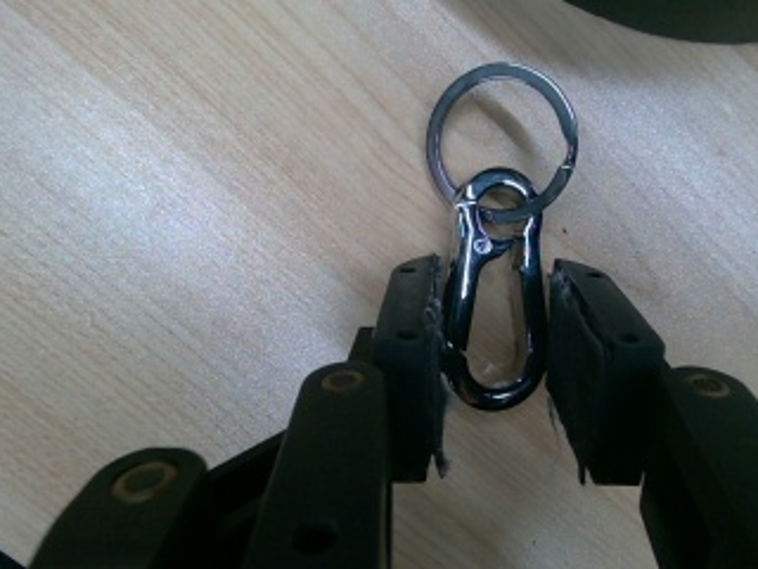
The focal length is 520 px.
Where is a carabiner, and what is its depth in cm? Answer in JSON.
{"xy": [482, 247], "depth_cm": 9.2}
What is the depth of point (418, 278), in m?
0.086
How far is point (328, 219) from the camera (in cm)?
10.7
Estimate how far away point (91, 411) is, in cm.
10.8
